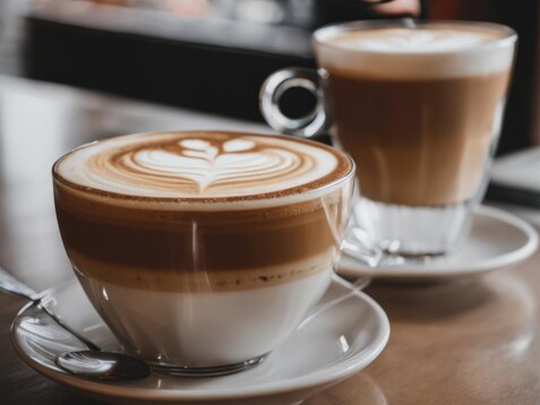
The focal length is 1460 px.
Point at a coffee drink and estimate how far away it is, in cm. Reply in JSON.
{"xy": [203, 238], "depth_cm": 49.1}
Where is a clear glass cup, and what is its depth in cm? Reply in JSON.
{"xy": [408, 120], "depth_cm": 63.8}
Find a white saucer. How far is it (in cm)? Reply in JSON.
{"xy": [471, 256], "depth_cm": 67.1}
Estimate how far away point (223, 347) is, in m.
0.517
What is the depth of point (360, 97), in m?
0.641
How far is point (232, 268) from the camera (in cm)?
49.8
